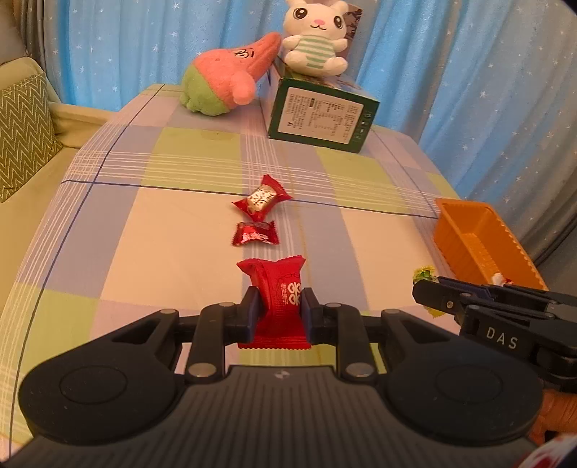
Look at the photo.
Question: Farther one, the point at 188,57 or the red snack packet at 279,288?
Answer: The point at 188,57 is farther.

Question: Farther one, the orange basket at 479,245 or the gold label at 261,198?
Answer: The orange basket is farther.

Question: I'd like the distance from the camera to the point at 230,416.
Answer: Somewhere near 4.5 centimeters.

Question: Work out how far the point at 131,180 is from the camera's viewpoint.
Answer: Depth: 33.9 centimeters.

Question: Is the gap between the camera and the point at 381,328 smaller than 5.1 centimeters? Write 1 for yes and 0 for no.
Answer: 0

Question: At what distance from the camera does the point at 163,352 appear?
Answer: I'd estimate 7.2 centimeters.

